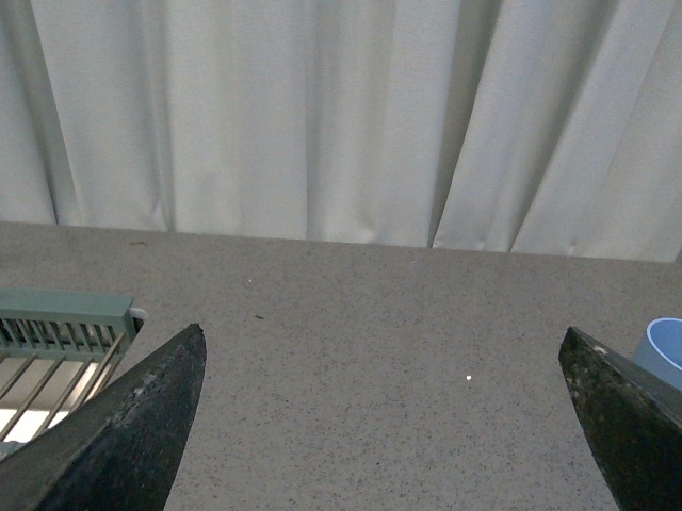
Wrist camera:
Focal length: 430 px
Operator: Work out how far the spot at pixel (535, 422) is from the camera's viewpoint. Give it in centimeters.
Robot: Around 41.2 centimeters.
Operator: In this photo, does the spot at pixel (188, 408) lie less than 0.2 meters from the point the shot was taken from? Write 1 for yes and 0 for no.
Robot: 1
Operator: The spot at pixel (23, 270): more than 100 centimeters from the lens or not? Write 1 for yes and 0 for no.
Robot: 0
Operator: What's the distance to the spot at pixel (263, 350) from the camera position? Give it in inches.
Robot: Around 18.3 inches.
